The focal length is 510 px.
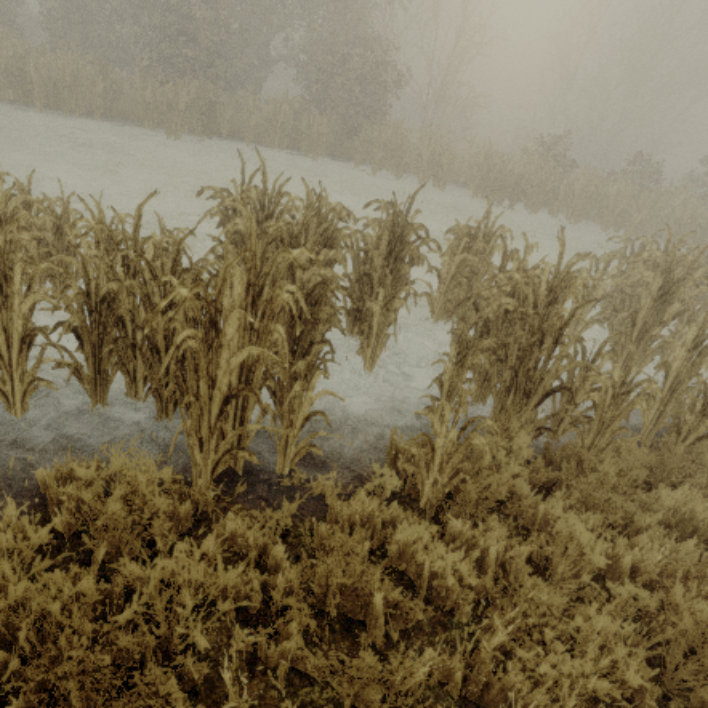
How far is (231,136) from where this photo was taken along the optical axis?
21.5 metres

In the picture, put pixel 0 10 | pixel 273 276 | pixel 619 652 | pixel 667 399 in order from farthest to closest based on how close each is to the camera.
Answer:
pixel 0 10 > pixel 667 399 > pixel 273 276 > pixel 619 652

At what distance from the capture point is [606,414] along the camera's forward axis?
495 cm

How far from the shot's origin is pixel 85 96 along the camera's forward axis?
18.6 metres

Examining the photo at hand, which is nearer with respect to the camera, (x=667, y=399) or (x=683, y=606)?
(x=683, y=606)

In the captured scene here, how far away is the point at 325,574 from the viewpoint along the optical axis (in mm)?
3078

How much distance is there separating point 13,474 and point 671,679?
15.7ft

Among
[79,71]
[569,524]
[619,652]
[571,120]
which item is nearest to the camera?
[619,652]

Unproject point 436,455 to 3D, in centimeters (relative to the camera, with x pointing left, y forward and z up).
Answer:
(-65, 407, -83)

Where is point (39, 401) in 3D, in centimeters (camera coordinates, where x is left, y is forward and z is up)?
(289, 451, -44)

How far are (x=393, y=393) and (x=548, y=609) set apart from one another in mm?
3101

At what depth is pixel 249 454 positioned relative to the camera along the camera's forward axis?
353 centimetres

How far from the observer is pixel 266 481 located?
4.16 m

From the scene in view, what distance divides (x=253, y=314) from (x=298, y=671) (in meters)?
2.34

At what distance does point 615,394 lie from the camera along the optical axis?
4.86 metres

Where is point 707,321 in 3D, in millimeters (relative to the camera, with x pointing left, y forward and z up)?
(-3732, 5765, 306)

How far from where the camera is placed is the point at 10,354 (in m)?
3.93

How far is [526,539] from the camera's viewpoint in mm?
4224

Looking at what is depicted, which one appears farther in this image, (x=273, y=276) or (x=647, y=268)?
(x=647, y=268)

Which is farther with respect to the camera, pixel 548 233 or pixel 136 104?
pixel 136 104

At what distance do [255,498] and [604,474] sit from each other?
300cm

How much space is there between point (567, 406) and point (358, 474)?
234cm
